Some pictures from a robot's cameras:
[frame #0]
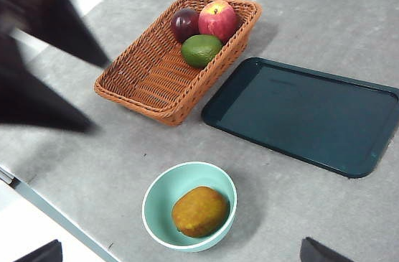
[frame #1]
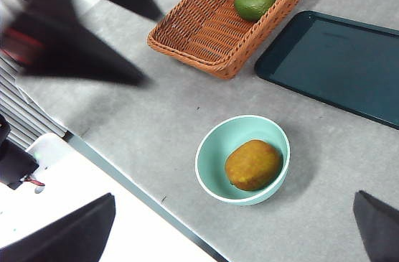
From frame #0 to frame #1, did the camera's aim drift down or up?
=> down
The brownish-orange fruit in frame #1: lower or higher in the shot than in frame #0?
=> higher
